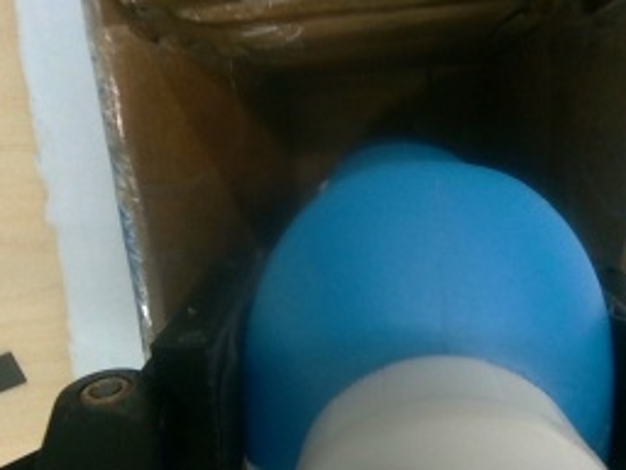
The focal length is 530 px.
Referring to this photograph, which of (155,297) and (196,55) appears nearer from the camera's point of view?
(155,297)

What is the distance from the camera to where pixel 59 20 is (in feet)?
0.906

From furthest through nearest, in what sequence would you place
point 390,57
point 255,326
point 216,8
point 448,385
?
point 390,57
point 216,8
point 255,326
point 448,385

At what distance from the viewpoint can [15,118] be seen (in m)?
0.293

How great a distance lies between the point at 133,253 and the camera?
0.109m

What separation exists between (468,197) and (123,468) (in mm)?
58

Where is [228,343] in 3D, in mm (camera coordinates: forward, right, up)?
(79, -12, -16)

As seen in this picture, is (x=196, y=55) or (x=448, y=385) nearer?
(x=448, y=385)

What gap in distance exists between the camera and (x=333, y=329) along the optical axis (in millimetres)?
73

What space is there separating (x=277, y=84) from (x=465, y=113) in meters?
0.089

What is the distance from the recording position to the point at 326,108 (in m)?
0.256

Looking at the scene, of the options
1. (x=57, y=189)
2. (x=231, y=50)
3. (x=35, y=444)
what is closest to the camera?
(x=231, y=50)

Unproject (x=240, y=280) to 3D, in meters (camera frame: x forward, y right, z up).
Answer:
(0.095, -0.012, -0.008)

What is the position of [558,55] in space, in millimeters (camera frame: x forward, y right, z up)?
(132, 63, 46)

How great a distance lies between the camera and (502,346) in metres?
0.068

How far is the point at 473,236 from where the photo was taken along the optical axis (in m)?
0.075

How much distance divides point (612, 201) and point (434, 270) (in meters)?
0.054

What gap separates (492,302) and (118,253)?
0.848 feet

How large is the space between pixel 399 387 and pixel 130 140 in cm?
7.5

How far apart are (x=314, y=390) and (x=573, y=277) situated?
0.041 m

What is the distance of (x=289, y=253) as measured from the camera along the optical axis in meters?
0.083

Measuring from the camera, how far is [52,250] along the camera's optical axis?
305 mm

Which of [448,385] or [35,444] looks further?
[35,444]
